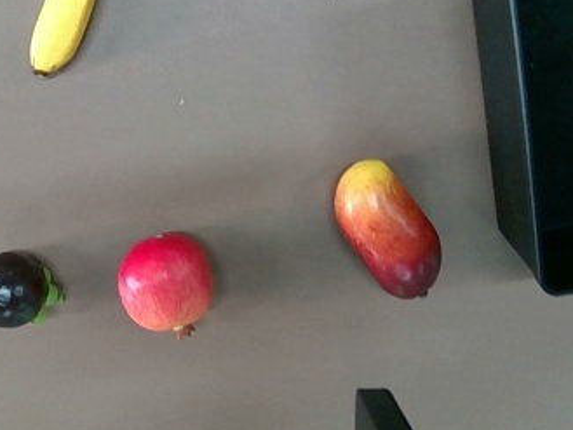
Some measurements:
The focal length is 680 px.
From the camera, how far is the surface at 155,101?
546 millimetres
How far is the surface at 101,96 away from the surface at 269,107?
139 millimetres
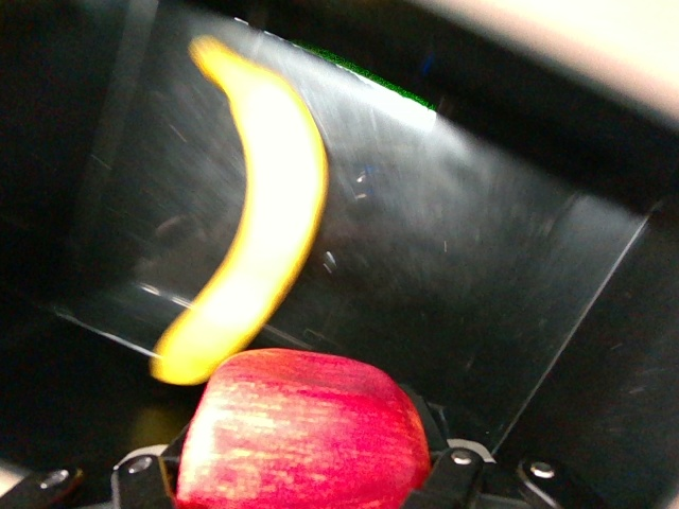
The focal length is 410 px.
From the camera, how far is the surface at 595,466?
197 millimetres
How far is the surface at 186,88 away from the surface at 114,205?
83 millimetres
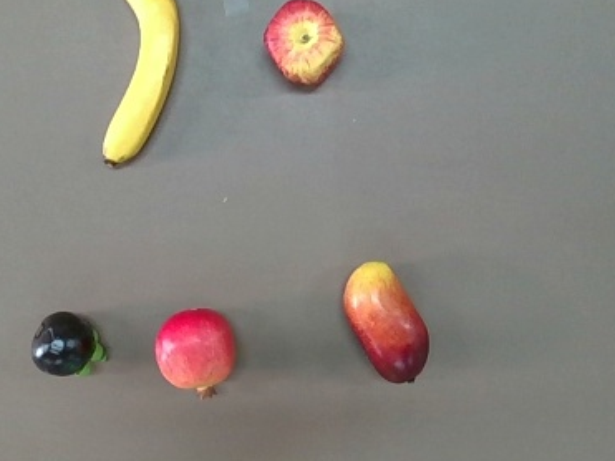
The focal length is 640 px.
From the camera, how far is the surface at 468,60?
630 millimetres
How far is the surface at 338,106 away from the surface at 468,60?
129 millimetres
